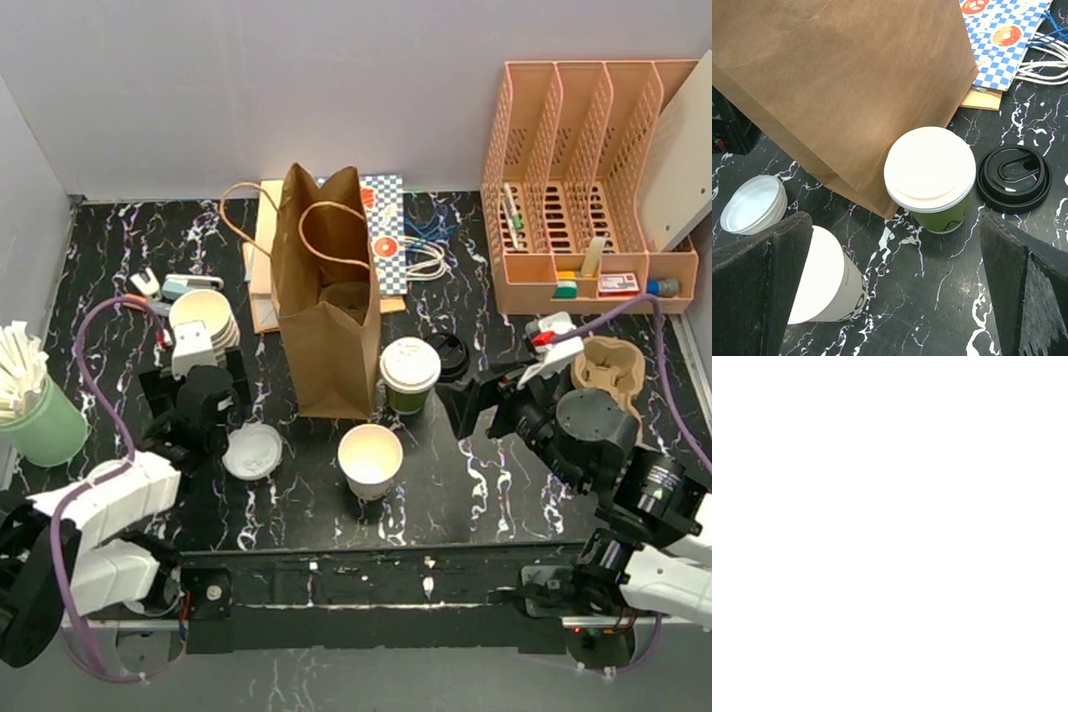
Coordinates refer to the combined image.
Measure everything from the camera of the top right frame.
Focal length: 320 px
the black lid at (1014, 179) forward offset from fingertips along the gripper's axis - 16 cm
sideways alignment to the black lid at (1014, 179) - right by 13 cm
